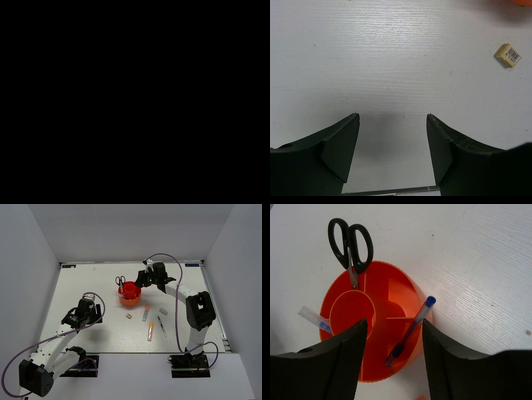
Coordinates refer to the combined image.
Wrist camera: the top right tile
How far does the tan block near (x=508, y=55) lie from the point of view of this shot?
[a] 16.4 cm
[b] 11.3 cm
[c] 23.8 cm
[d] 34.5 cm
c
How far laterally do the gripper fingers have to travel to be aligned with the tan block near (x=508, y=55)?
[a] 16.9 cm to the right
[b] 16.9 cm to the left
a
